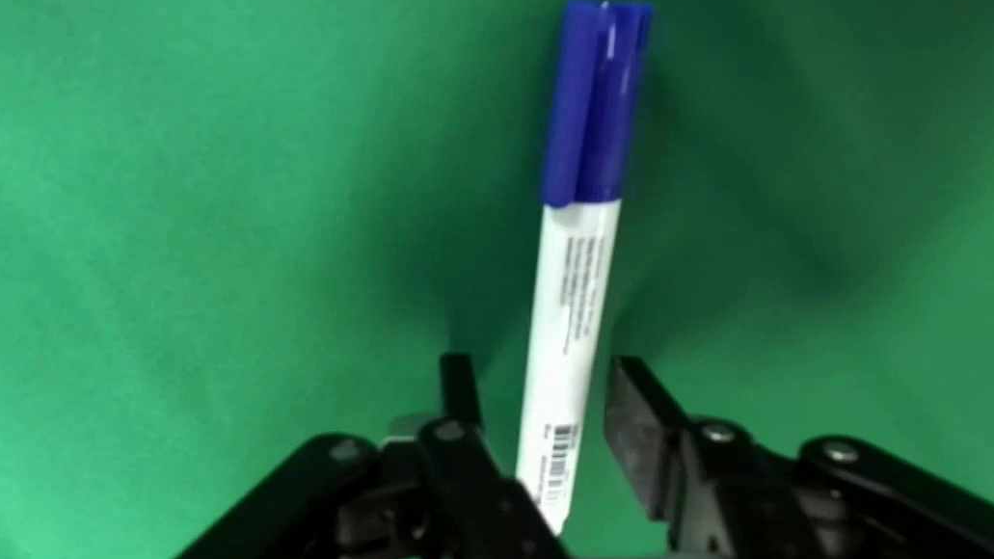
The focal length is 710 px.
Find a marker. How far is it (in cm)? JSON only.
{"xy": [604, 35], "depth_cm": 13.0}
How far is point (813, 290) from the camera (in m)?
0.168
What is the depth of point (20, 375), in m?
0.179
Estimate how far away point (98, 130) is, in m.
0.150
